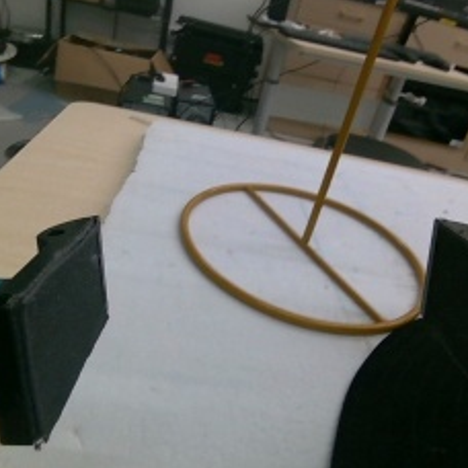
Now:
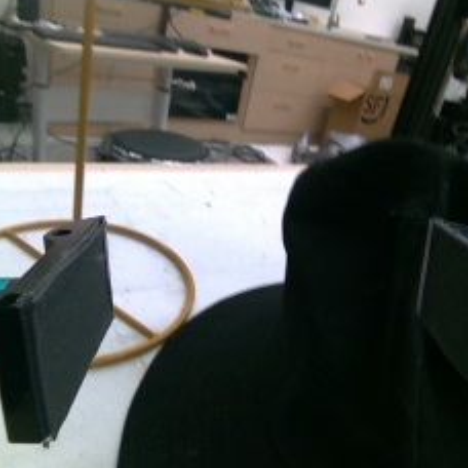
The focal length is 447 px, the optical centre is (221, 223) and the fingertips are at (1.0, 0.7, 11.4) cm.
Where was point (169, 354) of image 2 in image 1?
[398, 343]
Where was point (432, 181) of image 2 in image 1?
out of view
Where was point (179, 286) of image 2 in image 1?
[411, 282]
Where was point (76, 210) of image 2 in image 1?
[325, 183]
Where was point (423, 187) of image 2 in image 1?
out of view
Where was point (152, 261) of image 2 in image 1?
[383, 250]
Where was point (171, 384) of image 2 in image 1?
[401, 374]
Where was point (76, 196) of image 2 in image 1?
[329, 171]
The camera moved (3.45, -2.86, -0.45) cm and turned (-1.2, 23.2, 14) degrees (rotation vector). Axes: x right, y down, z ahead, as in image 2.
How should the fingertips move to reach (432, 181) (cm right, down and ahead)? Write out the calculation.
Same point in image 1: out of view, so can't triangulate
Depth by eye ≈ 16.1 cm
Right of the camera = (x - centre x) · depth / focal length = (432 - 221) · 16.1 / 447 = 7.6 cm
Down from the camera = (y - centre y) · depth / focal length = (181 - 223) · 16.1 / 447 = -1.5 cm
Offset = (right, down, depth) - fingertips = (7.6, -1.5, 16.1) - (1.0, 0.7, 11.4) = (6.6, -2.2, 4.7) cm
Would closing now pinch that exact spot? no
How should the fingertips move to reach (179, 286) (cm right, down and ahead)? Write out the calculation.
Same point in image 1: (411, 282)
Lens distortion: small
With the camera's turn undone = (411, 282) rotated by (1.2, -23.2, -14) degrees = (228, 245)
Parallax in x = 228 - 179 = 49 px
Pixels from centre = 228 - 221 = 7 px
Depth = (focal length · move right - pixels from centre · move ahead) / parallax = (447 · 3.45 - 7 · (-0.45)) / 49 = (1542.15 - (-3.15)) / 49 = 1545.3 / 49 = 31.5 cm
Right of the camera = (x - centre x) · depth / focal length = (179 - 221) · 31.5 / 447 = -3.0 cm
Down from the camera = (y - centre y) · depth / focal length = (286 - 223) · 31.5 / 447 = 4.4 cm
Offset = (right, down, depth) - fingertips = (-3.0, 4.4, 31.5) - (1.0, 0.7, 11.4) = (-4.0, 3.7, 20.1) cm
Would closing now pinch that exact spot? no
